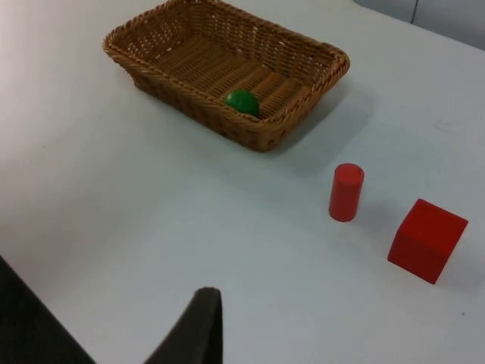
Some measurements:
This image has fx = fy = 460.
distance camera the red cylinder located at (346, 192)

17.8 in.

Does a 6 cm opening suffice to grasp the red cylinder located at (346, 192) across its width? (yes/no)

Yes.

